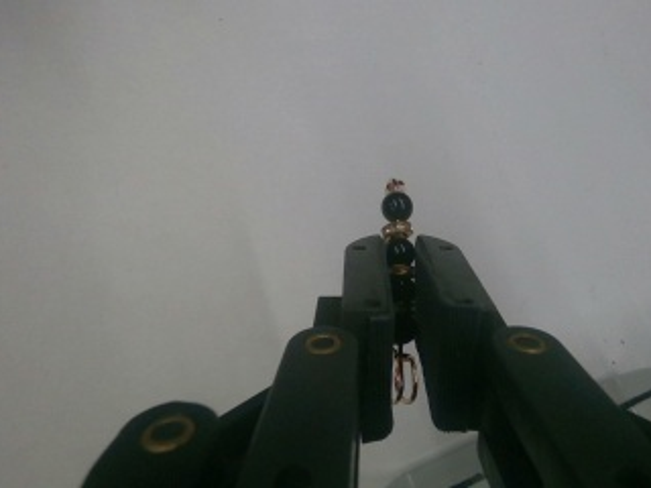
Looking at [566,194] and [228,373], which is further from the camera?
[566,194]

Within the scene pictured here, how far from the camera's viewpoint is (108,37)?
0.225m

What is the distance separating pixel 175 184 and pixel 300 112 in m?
0.068

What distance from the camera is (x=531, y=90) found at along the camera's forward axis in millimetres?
232

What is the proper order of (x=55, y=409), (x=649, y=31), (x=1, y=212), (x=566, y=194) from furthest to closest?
(x=649, y=31) > (x=566, y=194) > (x=1, y=212) > (x=55, y=409)

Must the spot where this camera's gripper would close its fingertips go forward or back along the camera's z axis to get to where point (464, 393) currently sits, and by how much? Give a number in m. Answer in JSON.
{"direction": "back", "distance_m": 0.040}

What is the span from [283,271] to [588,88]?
0.640 ft

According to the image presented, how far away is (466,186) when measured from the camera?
210mm

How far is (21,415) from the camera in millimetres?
167

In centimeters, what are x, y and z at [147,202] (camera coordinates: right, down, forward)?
(-7.7, -1.8, 19.8)

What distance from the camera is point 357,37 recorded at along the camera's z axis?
0.773ft

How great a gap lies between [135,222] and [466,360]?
0.164m

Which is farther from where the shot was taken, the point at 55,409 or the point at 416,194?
the point at 416,194

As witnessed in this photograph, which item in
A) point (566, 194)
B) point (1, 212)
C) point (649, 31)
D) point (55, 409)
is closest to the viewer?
point (55, 409)

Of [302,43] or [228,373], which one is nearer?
[228,373]

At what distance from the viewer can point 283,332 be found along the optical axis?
183 mm

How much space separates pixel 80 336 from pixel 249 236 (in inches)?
2.98

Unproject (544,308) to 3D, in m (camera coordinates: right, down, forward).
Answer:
(0.098, 0.029, 0.192)

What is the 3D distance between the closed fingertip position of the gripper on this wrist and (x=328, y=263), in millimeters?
83

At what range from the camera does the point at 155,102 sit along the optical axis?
214 millimetres

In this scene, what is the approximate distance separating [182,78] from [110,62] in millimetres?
35

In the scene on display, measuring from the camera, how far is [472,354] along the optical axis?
0.070 metres

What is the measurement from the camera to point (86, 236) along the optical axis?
0.191 m

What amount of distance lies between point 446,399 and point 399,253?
3.3 cm

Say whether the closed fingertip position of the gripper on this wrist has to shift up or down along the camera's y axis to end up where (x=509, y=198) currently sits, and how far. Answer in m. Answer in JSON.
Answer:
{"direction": "up", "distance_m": 0.029}

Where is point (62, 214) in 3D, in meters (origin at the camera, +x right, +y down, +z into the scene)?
(-0.111, -0.013, 0.193)

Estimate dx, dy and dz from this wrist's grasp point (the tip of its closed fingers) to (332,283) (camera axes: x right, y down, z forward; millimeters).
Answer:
(-12, 11, 78)
